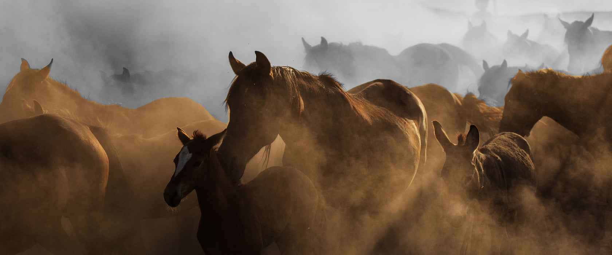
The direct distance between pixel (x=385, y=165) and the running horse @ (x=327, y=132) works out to 0.4 meters.
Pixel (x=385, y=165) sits 2.0 meters from the camera.
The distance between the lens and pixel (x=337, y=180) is 1.9 meters.
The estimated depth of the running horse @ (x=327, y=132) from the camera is 1.9 meters.
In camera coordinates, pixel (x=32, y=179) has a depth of 1.7 meters.
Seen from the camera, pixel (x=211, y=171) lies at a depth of 1.7 meters.
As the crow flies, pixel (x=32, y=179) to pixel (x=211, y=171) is 0.9 meters.
